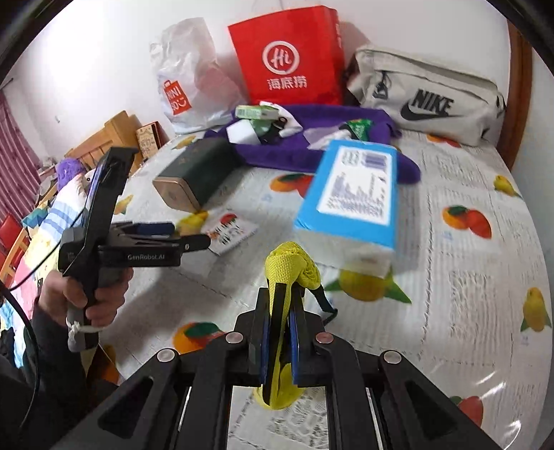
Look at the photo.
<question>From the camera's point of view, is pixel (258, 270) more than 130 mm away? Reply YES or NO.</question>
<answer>YES</answer>
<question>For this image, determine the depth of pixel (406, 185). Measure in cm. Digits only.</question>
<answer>27.1</answer>
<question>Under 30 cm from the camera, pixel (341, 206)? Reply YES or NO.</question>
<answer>YES</answer>
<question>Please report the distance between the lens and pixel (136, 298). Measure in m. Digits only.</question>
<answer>0.234</answer>
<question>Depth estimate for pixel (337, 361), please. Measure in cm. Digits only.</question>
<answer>6.1</answer>
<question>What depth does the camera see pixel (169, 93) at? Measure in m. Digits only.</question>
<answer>0.458</answer>
